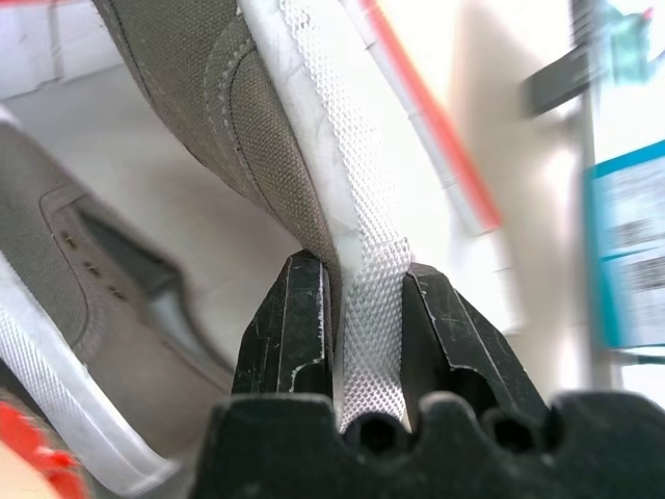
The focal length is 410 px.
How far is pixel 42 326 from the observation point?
0.100 meters

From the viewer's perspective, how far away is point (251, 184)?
0.318 ft

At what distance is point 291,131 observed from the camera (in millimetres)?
83

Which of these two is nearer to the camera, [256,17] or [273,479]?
[273,479]

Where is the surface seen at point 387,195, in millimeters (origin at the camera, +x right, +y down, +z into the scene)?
(12, -10, 81)

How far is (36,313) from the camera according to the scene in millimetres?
100

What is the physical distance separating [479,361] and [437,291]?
0.050 feet

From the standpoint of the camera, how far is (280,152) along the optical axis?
8.6 centimetres

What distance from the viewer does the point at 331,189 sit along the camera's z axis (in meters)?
0.080

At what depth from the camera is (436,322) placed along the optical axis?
0.229 feet

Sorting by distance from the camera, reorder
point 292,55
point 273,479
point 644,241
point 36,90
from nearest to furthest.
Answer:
point 273,479 → point 292,55 → point 36,90 → point 644,241

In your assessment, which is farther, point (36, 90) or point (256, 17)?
point (36, 90)

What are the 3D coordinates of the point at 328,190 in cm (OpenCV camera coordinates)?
(0.0, -1.1, 8.0)

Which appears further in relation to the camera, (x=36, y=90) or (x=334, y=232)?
(x=36, y=90)

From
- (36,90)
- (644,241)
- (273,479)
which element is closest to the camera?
(273,479)

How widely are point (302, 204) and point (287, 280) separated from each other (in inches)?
0.67

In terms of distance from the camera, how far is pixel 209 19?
8.8cm

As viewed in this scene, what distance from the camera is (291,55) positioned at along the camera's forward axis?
8.0cm

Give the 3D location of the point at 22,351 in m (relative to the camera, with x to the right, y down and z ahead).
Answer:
(-0.073, 0.025, 0.096)

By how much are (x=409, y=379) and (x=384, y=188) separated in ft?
0.121

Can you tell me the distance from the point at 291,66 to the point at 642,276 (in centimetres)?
23.2

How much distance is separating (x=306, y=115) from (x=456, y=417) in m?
0.059
